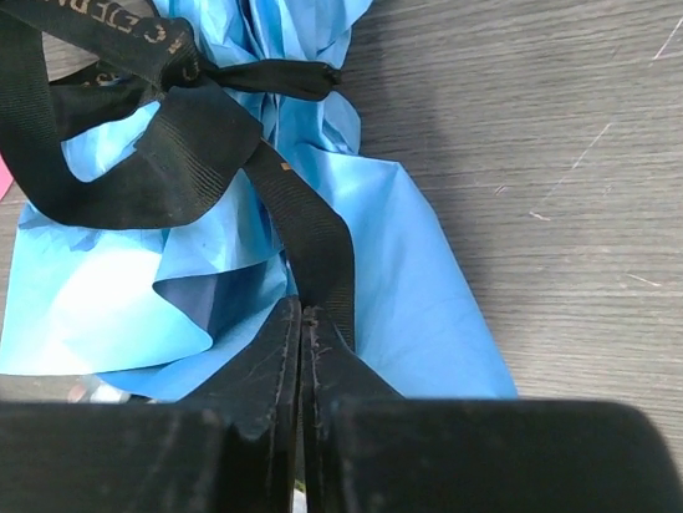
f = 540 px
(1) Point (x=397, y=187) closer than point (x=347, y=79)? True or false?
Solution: true
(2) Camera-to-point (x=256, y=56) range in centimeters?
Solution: 15.4
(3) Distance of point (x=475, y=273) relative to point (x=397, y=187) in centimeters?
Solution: 8.9
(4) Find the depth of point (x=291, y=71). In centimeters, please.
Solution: 15.4
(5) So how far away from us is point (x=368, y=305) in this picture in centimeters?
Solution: 15.8
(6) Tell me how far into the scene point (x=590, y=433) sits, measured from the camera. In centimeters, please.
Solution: 3.4
